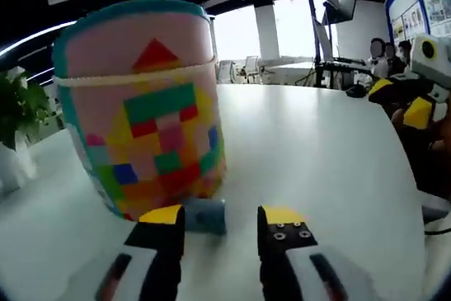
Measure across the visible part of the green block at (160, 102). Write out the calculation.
Physical size: about 1.9 cm
Edge pixels: (157, 91), (164, 115)
Size in pixels = sqrt((164 - 157)^2 + (115 - 91)^2) = 25 px
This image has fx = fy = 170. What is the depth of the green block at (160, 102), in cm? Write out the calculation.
Distance = focal length * physical size / size in pixels = 170 * 1.9 / 25 = 12.9 cm
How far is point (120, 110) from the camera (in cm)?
11.4
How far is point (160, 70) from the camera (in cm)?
11.8
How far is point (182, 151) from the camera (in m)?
0.149
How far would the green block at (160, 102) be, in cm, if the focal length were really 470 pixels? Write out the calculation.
Distance = focal length * physical size / size in pixels = 470 * 1.9 / 25 = 35.7 cm
